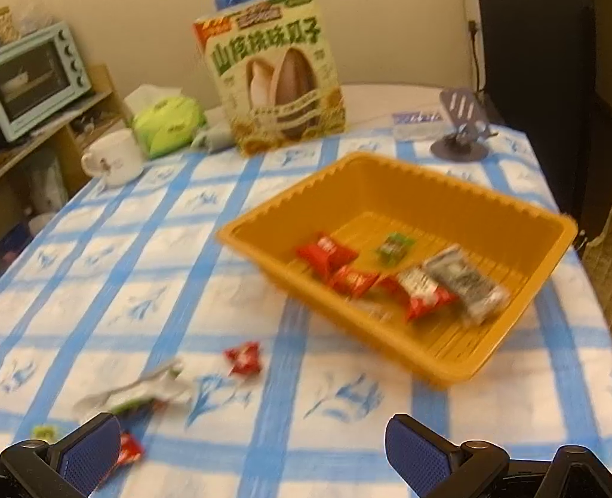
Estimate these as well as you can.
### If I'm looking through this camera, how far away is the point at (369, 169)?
~51.5 centimeters

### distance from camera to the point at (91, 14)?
~130.1 centimeters

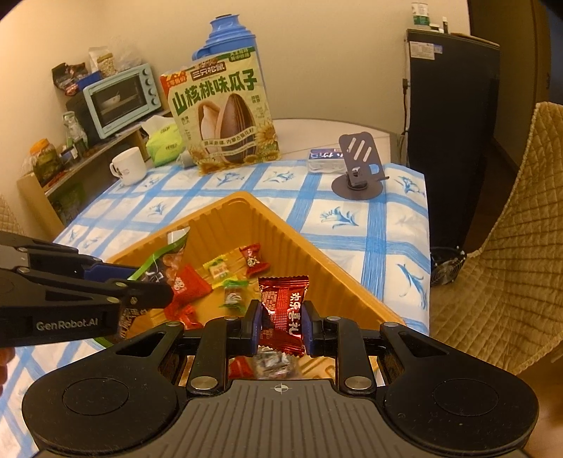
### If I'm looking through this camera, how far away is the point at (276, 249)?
~29.7 centimeters

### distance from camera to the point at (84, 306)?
~9.4 centimeters

